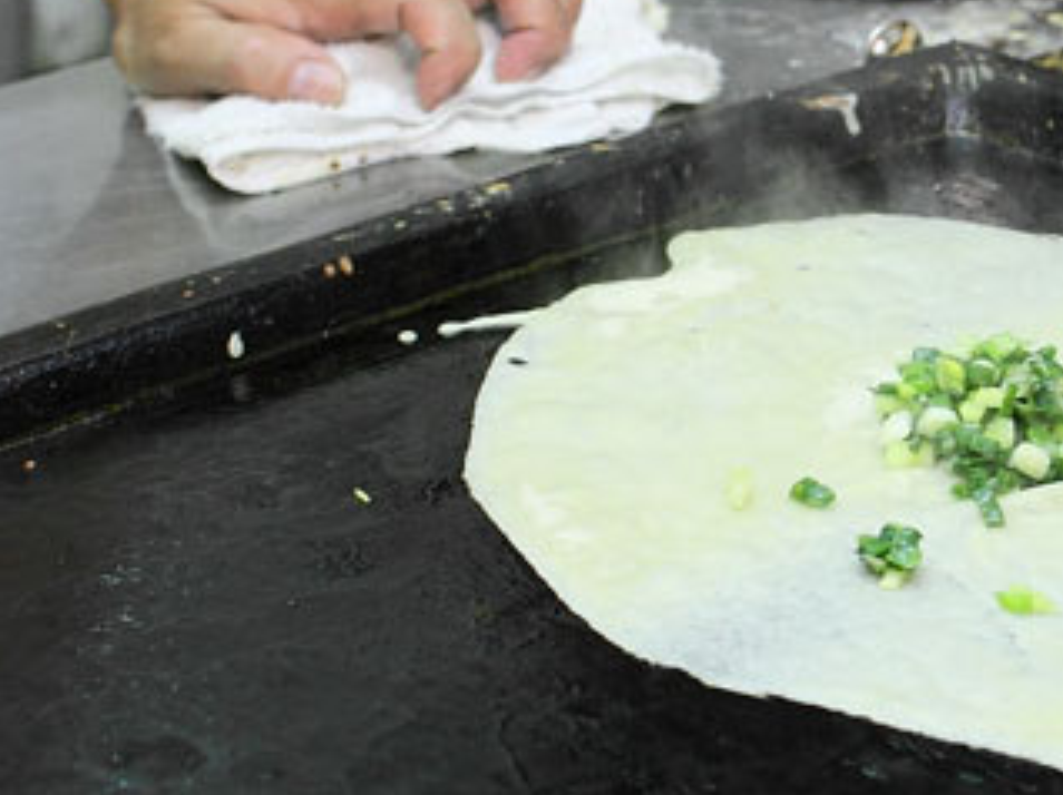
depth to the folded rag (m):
1.24
